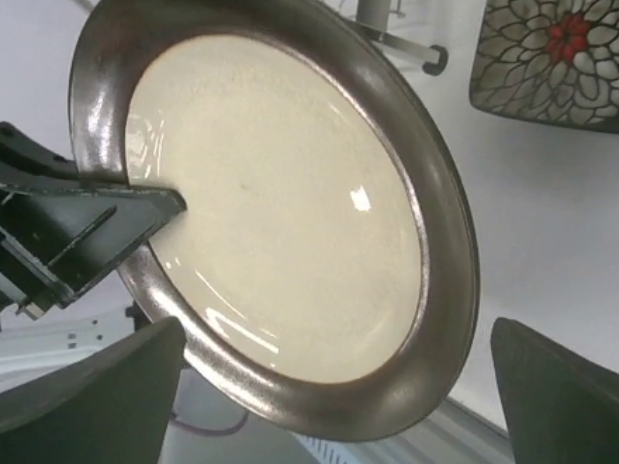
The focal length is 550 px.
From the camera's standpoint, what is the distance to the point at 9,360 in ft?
1.825

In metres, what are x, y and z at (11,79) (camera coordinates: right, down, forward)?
(-0.397, -0.203, 0.762)

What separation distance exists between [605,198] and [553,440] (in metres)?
0.256

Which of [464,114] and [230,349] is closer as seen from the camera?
[230,349]

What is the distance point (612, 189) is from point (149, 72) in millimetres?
258

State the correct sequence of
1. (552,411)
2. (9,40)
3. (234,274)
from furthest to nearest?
(9,40)
(234,274)
(552,411)

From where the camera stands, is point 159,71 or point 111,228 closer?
point 159,71

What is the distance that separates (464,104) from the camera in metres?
0.414

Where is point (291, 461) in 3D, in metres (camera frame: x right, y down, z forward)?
(-0.020, 0.259, 0.606)

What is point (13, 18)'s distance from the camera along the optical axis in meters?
0.750

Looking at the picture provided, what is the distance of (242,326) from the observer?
0.985 ft

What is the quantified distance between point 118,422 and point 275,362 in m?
0.187

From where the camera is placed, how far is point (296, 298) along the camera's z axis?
0.265m

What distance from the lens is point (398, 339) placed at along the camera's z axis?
0.725 ft

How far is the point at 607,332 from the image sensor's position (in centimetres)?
30.7

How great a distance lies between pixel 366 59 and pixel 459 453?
324mm

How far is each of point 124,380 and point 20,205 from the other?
0.736ft

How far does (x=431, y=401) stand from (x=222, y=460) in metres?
0.639

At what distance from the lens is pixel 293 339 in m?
0.275

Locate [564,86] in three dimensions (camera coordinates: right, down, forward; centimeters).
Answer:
(15.0, -8.5, 31.7)

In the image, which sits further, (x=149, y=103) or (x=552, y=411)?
(x=149, y=103)

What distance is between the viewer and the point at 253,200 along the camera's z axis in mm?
264

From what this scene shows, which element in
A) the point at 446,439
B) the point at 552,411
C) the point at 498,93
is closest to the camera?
the point at 552,411
